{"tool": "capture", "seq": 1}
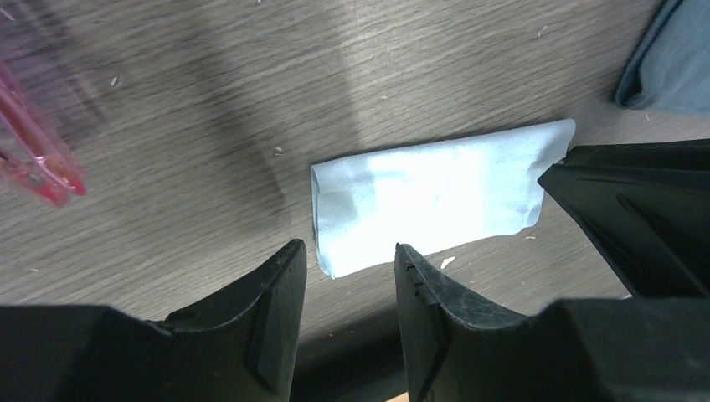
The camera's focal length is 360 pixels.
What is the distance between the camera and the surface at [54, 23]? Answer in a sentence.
It's about 9.1 cm away.
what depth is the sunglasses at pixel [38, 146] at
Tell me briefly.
Approximately 10.5 cm.
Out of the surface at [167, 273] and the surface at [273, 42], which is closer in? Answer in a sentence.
The surface at [273, 42] is nearer the lens.
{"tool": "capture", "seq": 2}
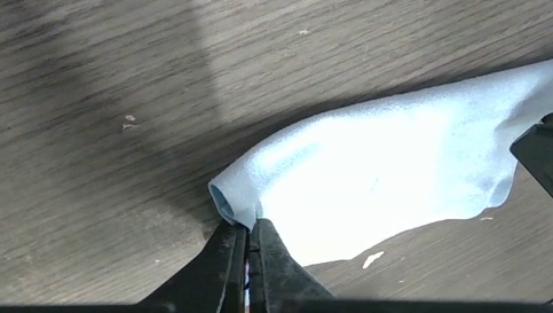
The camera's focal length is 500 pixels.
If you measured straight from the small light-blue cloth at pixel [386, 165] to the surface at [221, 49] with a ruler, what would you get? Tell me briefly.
Estimated: 7.7 cm.
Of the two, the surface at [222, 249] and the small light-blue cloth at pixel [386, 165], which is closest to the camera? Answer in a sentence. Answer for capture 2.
I'd say the surface at [222, 249].
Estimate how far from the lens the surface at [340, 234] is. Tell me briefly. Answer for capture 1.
17.1 cm from the camera.
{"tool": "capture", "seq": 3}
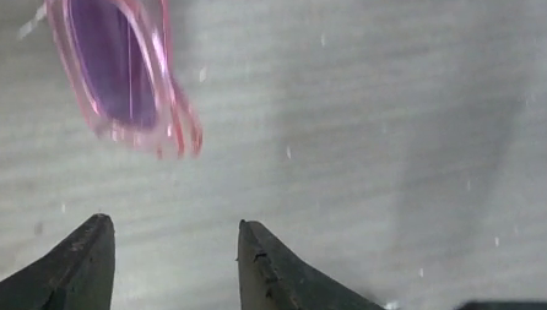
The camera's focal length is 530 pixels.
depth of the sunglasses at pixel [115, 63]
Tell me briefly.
Roughly 18.1 cm from the viewpoint.
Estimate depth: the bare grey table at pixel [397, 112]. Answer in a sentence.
It's 23.9 cm away.
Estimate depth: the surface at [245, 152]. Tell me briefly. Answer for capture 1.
Around 13.1 cm.
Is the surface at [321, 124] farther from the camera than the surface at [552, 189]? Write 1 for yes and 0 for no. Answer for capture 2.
0
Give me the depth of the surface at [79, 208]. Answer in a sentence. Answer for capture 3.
The depth is 20.6 cm.
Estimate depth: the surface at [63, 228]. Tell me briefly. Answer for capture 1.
Roughly 12.2 cm from the viewpoint.
